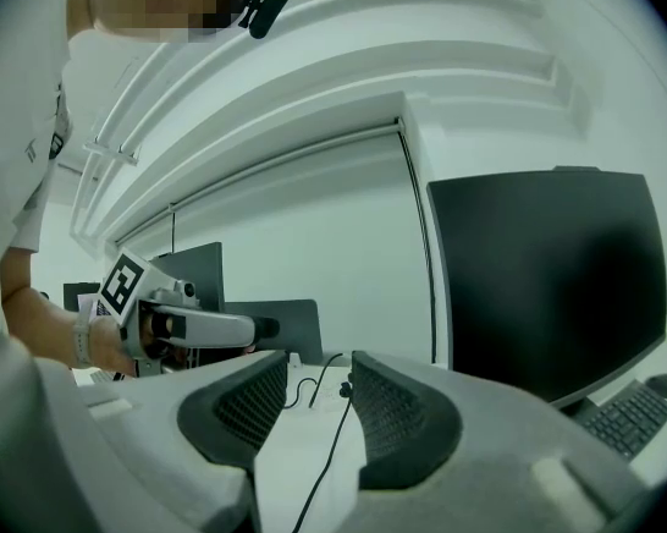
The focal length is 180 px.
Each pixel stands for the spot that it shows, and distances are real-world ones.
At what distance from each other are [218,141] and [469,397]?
1.31 m

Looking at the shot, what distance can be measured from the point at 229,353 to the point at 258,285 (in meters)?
0.84

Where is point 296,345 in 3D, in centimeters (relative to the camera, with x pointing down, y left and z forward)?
(28.4, 13.1, 62.5)

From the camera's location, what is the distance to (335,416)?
359mm

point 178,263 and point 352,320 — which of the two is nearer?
point 178,263

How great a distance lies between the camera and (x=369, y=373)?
8.8cm

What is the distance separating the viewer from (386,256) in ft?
2.61

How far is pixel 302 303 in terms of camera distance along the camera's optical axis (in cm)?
61.5

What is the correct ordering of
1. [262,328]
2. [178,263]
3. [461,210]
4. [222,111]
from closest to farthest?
[262,328] < [461,210] < [178,263] < [222,111]

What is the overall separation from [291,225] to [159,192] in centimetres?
114.5

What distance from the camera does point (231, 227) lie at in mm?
1017

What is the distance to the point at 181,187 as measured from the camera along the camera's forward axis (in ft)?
3.31

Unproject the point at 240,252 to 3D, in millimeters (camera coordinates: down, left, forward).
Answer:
(-81, 544, 994)

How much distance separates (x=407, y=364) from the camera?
8.7cm

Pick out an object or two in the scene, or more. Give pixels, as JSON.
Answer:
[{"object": "black cable", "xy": [320, 477]}]

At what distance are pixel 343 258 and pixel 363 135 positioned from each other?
0.62 meters

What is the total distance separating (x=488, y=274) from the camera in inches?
6.89

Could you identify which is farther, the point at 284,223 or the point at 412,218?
the point at 284,223
